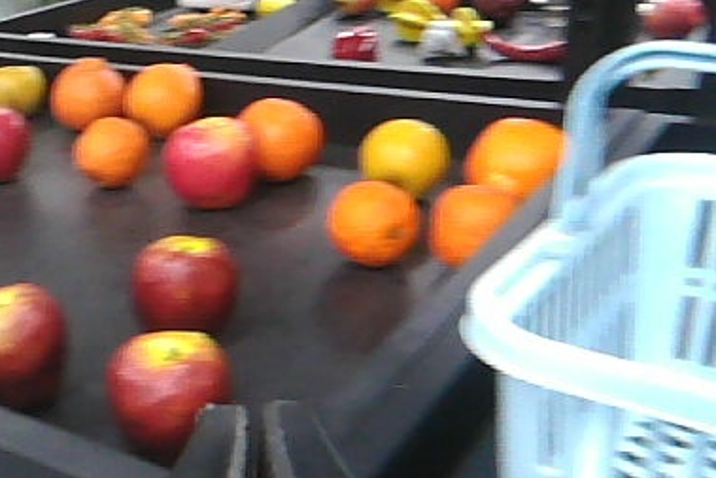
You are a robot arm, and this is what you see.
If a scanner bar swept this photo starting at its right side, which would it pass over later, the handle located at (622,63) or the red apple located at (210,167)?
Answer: the red apple
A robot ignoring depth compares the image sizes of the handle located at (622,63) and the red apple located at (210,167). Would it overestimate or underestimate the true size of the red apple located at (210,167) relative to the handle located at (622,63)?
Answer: underestimate
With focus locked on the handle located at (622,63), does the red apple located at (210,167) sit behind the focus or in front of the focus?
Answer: behind the focus
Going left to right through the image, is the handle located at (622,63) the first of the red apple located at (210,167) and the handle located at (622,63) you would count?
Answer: no
